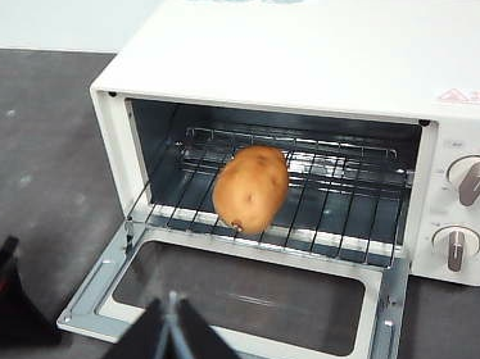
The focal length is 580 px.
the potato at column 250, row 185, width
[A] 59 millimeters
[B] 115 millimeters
A
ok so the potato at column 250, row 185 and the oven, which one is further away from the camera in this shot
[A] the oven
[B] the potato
A
